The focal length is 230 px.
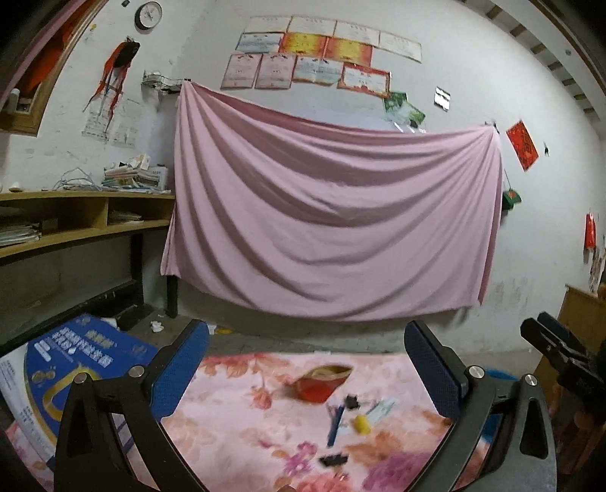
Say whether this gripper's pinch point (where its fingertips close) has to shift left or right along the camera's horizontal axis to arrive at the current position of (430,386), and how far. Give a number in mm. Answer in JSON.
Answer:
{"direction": "right", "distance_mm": 51}

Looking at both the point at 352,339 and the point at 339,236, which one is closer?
the point at 339,236

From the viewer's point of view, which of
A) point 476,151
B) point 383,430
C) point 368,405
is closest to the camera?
point 383,430

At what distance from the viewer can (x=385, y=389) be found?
312 mm

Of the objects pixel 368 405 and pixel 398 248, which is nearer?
pixel 368 405

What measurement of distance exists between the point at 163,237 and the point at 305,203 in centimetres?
83.2

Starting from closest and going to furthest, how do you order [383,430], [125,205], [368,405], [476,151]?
1. [383,430]
2. [368,405]
3. [125,205]
4. [476,151]

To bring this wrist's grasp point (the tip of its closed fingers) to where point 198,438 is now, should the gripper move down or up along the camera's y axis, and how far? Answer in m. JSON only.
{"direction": "down", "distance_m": 0.149}

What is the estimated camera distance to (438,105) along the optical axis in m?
0.988

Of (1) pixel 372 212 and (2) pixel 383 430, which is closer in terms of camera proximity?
(2) pixel 383 430

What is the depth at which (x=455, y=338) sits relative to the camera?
123.3 cm

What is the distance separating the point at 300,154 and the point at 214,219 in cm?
50.2

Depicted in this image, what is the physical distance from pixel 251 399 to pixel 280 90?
1.310 metres

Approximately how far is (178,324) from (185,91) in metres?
1.307

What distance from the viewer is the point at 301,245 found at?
1.092 meters

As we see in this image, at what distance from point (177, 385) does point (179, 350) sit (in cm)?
1.4

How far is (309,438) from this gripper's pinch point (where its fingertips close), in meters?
0.181

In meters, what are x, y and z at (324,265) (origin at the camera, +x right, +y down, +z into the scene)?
(0.096, 0.046, 1.100)

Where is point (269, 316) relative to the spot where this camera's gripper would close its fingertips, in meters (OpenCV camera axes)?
(-0.188, 0.301, 1.102)

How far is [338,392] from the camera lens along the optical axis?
0.993 ft

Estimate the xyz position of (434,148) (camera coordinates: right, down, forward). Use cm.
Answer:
(69.3, -56.4, 99.8)

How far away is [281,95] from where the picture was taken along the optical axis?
3.340 ft

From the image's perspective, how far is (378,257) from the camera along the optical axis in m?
1.102

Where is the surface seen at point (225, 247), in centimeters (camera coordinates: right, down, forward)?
(-36.6, -3.6, 104.4)

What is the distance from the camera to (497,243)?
3.641 feet

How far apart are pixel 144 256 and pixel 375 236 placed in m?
1.331

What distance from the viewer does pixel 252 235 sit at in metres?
1.052
